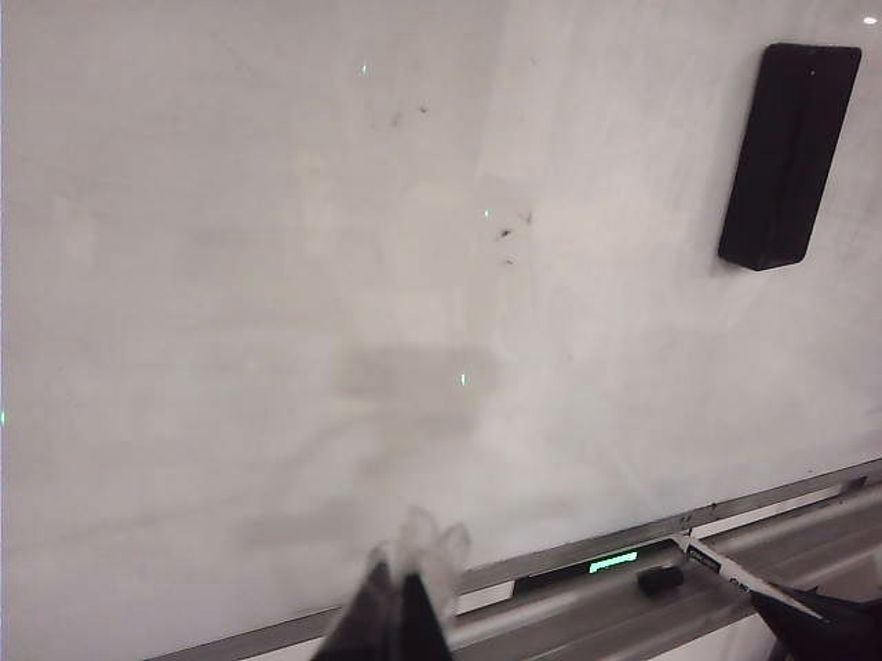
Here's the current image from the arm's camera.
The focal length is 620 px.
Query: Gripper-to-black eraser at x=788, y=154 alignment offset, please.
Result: 19.7 centimetres to the right and 10.6 centimetres up
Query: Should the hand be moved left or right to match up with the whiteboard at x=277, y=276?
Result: left
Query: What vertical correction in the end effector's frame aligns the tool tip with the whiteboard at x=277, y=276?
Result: 7.7 centimetres up
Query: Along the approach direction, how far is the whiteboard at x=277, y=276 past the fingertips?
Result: about 8.6 centimetres
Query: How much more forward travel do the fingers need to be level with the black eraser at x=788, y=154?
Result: about 20.7 centimetres
